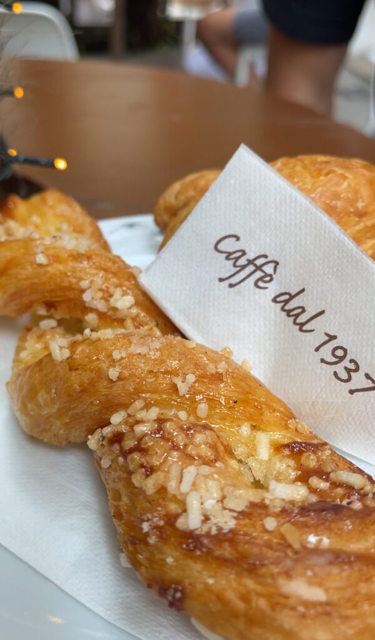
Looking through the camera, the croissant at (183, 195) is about 47cm away.
